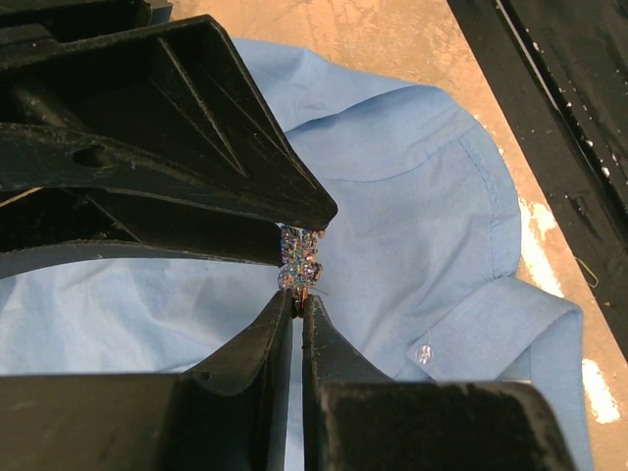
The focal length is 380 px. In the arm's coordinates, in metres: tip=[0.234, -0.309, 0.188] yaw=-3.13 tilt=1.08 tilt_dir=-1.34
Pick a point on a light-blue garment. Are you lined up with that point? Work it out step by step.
Light-blue garment: at (419, 247)
Where the gripper would land if lowered straight down: (383, 307)
Offset right in the image ~ 0.029 m
Offset up in the image ~ 0.043 m
Image right, in the arm's axes = (cos(yaw), sin(yaw)) = (cos(-3.13), sin(-3.13)) = (-1.000, -0.012)
Image up, in the arm's axes = (-sin(yaw), cos(yaw)) = (0.012, -1.000)
Move = offset right * image right + offset up * image up = 0.029 * (-1.000, -0.012) + 0.043 * (0.012, -1.000) = (-0.028, -0.043) m
New position = tip + move = (0.234, -0.309) + (-0.028, -0.043) = (0.206, -0.352) m
Distance to move = sqrt((-0.028)**2 + (-0.043)**2) = 0.051 m
Lined up (within 0.02 m)? 0.051 >= 0.02, so no
